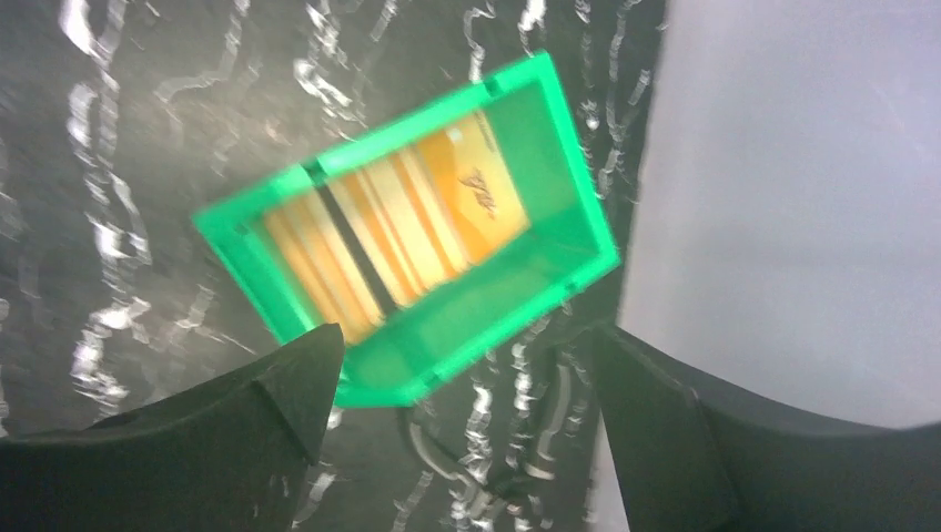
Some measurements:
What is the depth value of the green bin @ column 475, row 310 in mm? 268 millimetres
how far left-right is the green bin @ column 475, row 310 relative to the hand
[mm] 11 millimetres to the right
